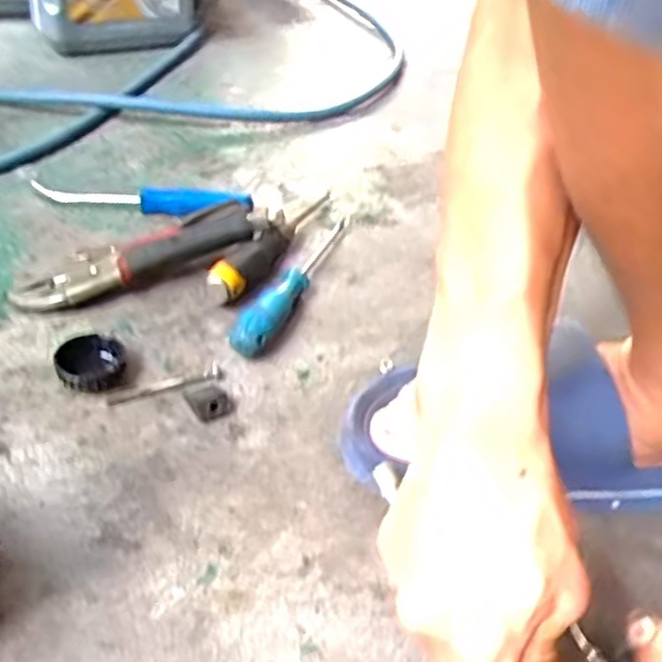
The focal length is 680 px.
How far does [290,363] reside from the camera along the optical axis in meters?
0.498

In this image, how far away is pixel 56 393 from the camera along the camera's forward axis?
0.451 meters

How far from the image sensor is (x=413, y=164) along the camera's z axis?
2.486 ft

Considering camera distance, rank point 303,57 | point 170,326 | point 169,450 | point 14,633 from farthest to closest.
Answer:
point 303,57, point 170,326, point 169,450, point 14,633

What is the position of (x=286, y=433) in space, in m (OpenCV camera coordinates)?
(-0.030, 0.067, 0.450)

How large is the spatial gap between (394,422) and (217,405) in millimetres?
117

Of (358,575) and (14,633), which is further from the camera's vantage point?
(358,575)

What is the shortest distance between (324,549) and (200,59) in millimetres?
742

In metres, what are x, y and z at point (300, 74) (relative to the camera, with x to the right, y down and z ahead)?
(-0.044, -0.370, 0.988)

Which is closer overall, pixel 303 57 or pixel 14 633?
pixel 14 633

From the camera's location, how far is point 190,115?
0.780 metres

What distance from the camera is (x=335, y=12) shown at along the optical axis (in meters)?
1.172

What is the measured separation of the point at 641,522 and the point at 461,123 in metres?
0.276

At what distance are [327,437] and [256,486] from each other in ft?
0.202

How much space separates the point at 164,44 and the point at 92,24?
0.330ft

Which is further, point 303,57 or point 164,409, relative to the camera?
point 303,57

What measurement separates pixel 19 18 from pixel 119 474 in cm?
76.4

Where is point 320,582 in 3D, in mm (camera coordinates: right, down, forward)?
(-6, 136, 371)

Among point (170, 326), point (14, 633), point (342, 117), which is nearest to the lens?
point (14, 633)

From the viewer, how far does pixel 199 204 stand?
609mm

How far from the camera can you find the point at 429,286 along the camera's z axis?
1.939 ft

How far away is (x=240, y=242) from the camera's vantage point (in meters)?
0.564

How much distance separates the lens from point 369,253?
617 millimetres
